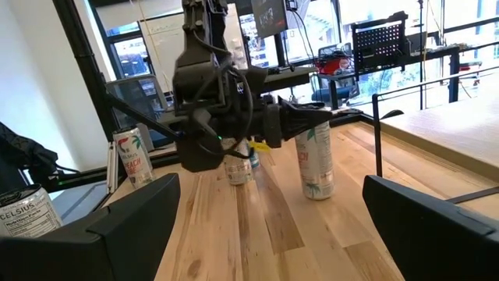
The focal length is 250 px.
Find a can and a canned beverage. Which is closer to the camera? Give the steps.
Can: at (313, 140), depth ≈ 39.8 cm
Canned beverage: at (132, 151), depth ≈ 57.5 cm
Compare the depths: 39.8 < 57.5
Answer: can
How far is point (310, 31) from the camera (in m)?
3.425
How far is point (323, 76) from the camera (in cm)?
276.3
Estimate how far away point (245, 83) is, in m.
0.367
